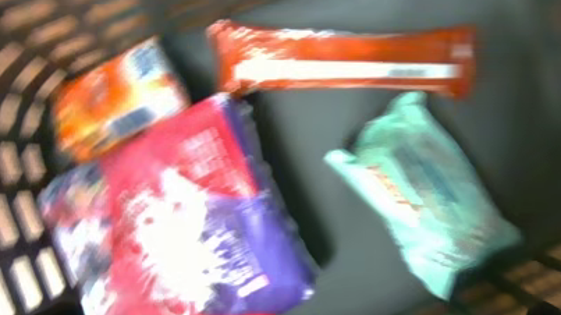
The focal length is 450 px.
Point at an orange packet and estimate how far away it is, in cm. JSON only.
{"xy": [125, 95], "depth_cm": 26.8}
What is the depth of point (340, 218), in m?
0.30
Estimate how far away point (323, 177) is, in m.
0.30
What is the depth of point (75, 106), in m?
0.27
